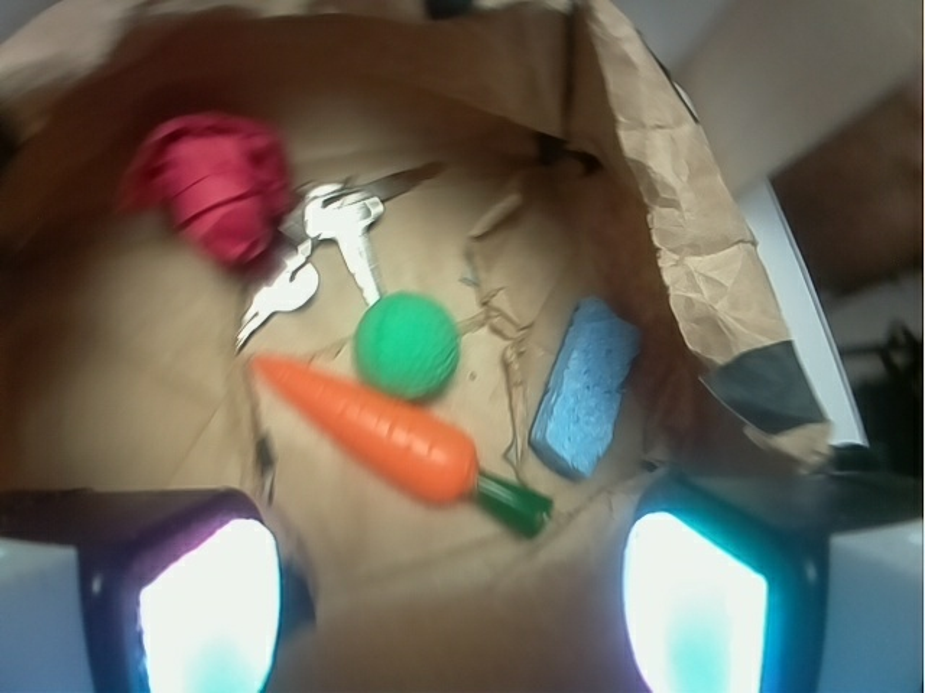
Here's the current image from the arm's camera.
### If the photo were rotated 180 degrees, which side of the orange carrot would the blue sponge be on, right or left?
left

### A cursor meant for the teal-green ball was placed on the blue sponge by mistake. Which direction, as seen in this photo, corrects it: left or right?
left

